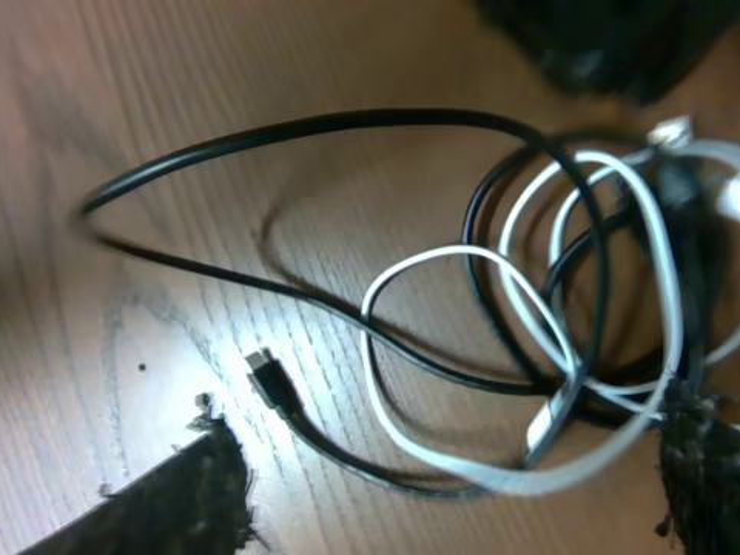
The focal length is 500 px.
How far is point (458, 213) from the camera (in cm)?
21.1
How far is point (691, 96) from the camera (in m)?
0.196
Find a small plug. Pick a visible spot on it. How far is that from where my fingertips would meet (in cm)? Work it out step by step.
Where the fingertips would meet: at (436, 458), depth ≈ 9.5 cm
Small plug: at (273, 384), depth ≈ 22.4 cm
Ahead = object depth − fingertip depth = 22.4 − 9.5 = 12.9 cm
Right of the fingertips ≈ -7.3 cm
Down from the fingertips ≈ 1.4 cm
Straight-line distance = √(ahead² + right² + down²) = √(12.9² + (-7.3)² + 1.4²) = 14.9 cm
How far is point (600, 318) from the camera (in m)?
0.202
